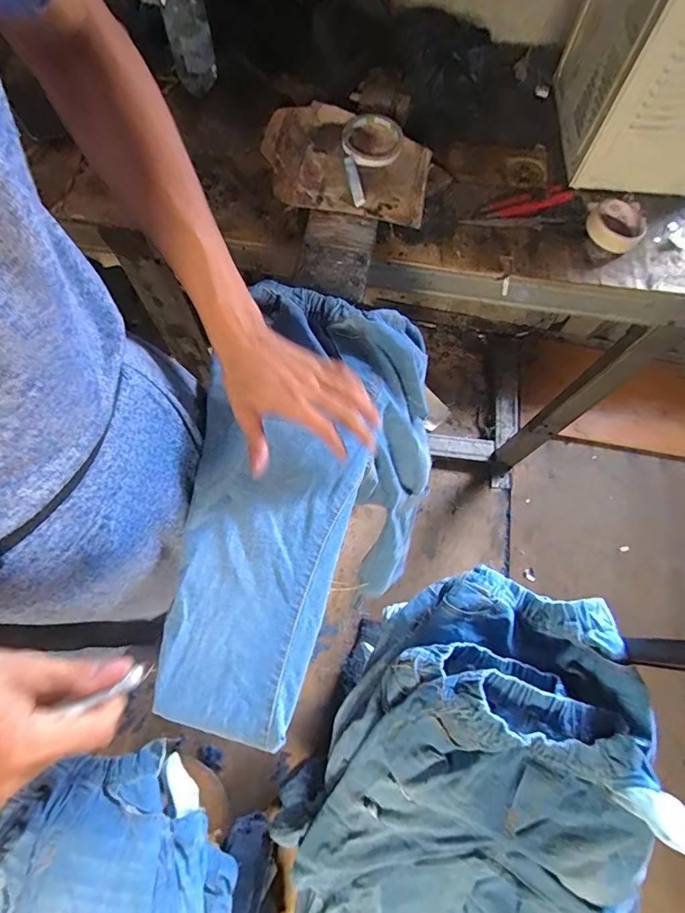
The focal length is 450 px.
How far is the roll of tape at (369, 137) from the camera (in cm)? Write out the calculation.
Edges: (341, 141), (403, 141)
Real size ≈ 8.7 cm
Size in the image = 403 - 341 = 62 px
Distance = focal length * real size / size in the image = 450 * 8.7 / 62 = 63.1 cm
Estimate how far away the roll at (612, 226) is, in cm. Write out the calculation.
Edges: (585, 226), (646, 226)
Real size ≈ 8.8 cm
Size in the image = 646 - 585 = 61 px
Distance = focal length * real size / size in the image = 450 * 8.8 / 61 = 64.9 cm
